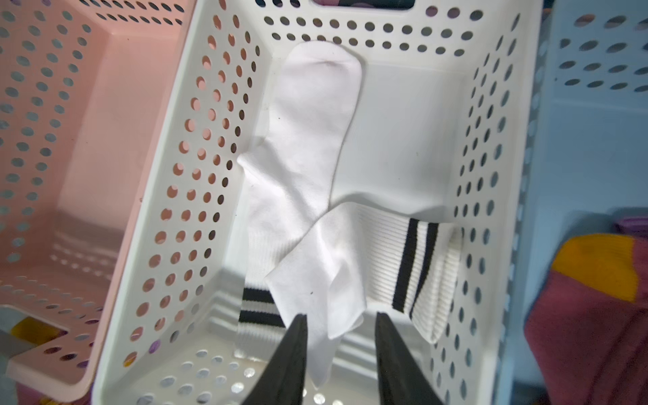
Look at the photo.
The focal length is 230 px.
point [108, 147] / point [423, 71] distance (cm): 33.8
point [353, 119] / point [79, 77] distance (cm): 30.0
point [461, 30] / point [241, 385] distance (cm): 29.3
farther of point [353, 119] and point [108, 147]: point [108, 147]
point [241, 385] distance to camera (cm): 16.9
